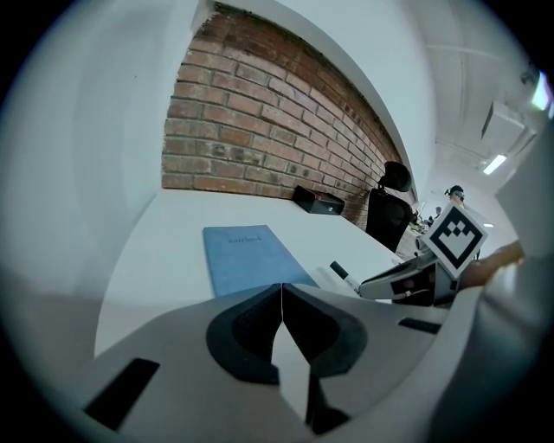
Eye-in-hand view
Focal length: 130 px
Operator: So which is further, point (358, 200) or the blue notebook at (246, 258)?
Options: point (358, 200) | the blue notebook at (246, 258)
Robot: point (358, 200)
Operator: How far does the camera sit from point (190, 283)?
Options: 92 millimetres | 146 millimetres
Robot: 146 millimetres
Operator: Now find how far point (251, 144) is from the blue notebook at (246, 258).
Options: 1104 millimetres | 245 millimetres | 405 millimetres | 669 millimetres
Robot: 405 millimetres
